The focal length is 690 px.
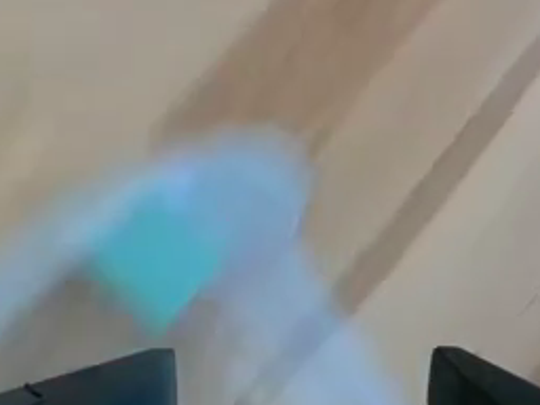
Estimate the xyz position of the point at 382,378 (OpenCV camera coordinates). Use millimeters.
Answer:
(44, 70, 268)

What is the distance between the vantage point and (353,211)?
24.9cm

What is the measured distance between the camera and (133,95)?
0.661 ft

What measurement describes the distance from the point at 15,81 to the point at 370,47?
121mm

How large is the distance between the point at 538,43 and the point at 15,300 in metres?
0.23

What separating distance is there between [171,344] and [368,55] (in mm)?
120

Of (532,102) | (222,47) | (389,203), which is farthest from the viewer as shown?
(532,102)

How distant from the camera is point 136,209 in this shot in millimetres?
205

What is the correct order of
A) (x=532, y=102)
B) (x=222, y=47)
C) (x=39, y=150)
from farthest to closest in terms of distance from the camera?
(x=532, y=102), (x=222, y=47), (x=39, y=150)

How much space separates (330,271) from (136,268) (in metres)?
0.07

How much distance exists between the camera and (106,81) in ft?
0.65

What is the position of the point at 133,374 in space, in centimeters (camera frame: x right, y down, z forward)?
(-1.9, 2.3, 9.1)

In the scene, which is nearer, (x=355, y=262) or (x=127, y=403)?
(x=127, y=403)

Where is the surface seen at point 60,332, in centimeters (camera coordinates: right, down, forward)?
(-6.2, 3.8, 19.7)

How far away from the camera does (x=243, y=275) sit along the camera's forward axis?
22.8cm

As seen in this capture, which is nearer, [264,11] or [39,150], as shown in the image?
[39,150]

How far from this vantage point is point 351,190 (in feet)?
0.81

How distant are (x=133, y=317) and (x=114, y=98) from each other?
0.217 feet

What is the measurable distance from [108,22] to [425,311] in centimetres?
16.4

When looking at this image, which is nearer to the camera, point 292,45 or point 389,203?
point 292,45

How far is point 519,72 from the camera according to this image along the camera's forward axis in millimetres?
286

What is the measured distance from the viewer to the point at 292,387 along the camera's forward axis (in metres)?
0.24

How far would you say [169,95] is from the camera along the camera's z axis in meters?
0.21
